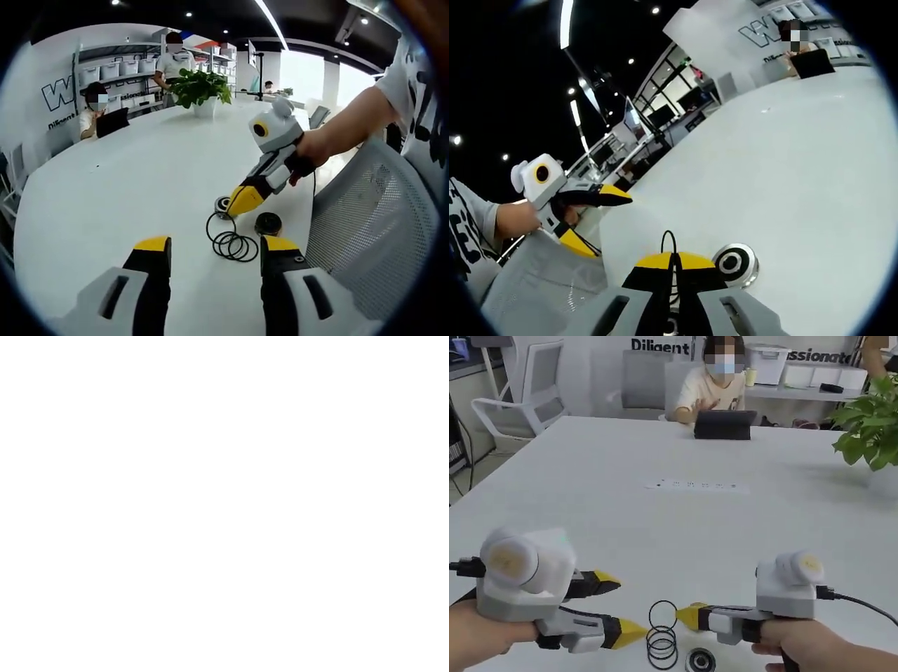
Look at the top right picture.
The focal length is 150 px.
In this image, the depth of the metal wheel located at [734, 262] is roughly 9.9 cm.
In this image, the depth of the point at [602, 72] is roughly 63.2 cm.
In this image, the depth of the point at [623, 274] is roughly 19.2 cm.
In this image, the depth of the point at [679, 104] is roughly 331.9 cm.
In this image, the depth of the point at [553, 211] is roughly 16.2 cm.
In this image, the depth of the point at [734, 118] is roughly 49.5 cm.
